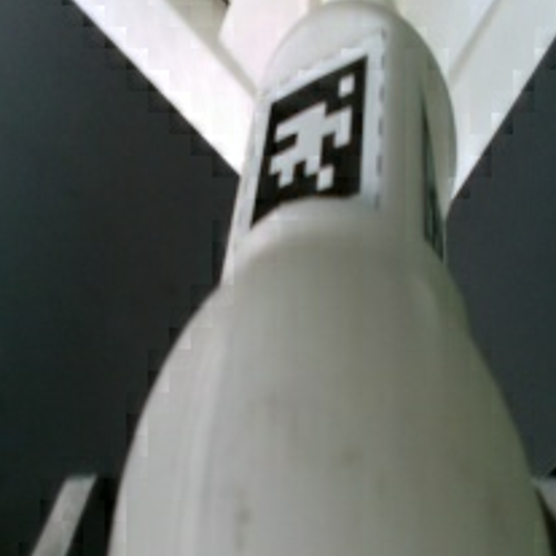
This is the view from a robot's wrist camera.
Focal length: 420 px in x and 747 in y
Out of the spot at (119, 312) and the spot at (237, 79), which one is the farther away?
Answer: the spot at (119, 312)
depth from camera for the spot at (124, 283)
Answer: ~24.3 centimetres
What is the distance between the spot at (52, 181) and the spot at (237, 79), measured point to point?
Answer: ~12.1 centimetres
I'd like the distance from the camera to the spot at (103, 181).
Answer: ~22.0 centimetres
